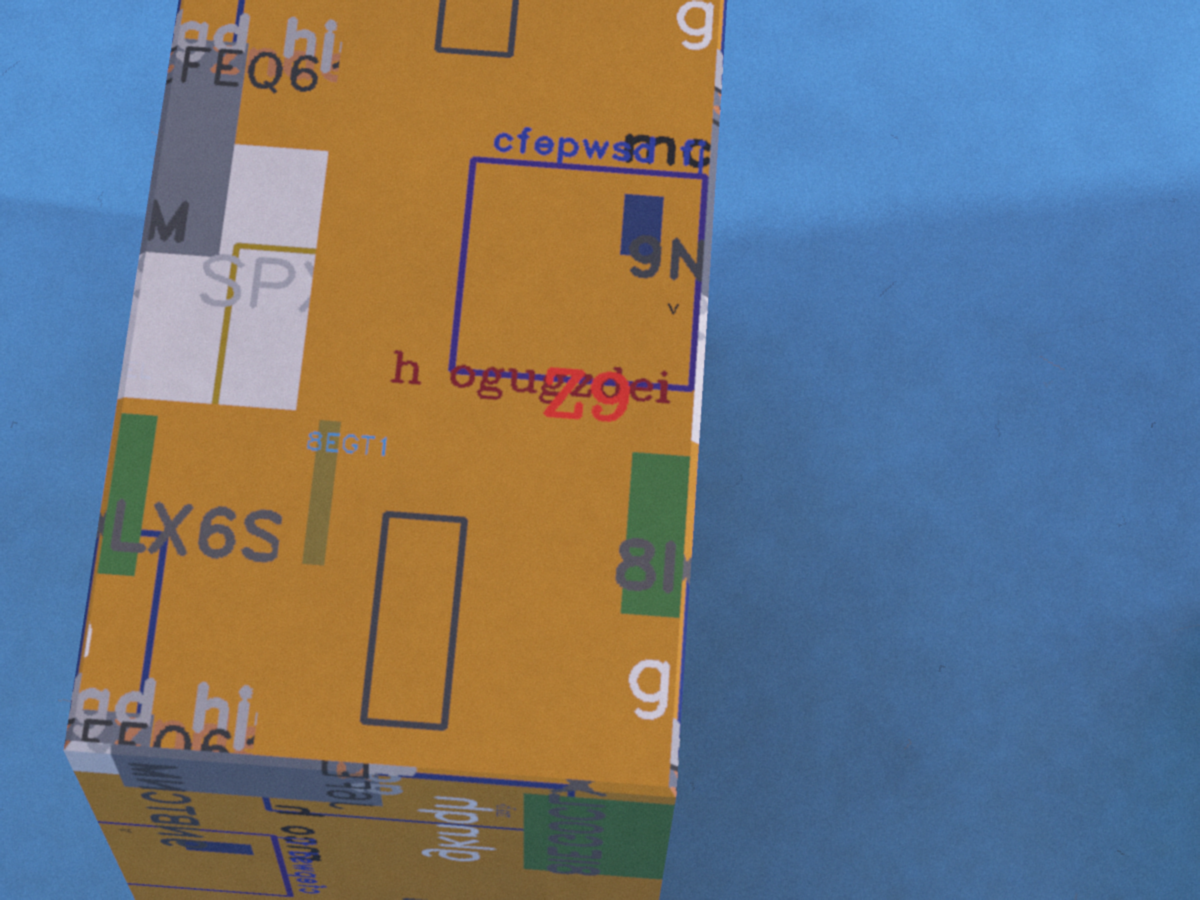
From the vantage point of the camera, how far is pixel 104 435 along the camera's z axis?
0.527 metres

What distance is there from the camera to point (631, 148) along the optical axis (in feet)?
1.028

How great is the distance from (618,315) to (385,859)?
0.211 feet

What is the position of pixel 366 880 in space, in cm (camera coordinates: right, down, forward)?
(-2.6, 4.8, 32.3)

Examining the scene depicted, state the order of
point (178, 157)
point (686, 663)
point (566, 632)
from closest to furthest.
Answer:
point (566, 632) → point (178, 157) → point (686, 663)

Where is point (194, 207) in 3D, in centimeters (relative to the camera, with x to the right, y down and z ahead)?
(-4.3, -2.6, 30.9)

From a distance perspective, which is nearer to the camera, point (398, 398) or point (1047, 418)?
point (398, 398)

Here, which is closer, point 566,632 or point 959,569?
point 566,632

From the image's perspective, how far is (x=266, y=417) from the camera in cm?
30.0

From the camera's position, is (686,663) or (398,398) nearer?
(398,398)

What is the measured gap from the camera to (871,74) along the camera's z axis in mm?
561

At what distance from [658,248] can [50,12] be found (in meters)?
0.285

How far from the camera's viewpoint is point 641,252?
30.8cm

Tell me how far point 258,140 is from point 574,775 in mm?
79

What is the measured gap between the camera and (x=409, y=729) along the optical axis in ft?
0.940

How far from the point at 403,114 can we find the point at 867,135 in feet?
0.830

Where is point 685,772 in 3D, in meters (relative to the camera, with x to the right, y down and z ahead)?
(0.015, 0.056, 0.504)

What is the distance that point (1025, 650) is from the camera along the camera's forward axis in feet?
1.688

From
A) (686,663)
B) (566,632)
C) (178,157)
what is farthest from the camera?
(686,663)

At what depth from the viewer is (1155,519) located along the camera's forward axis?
0.525 metres

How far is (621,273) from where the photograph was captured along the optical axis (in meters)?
0.307
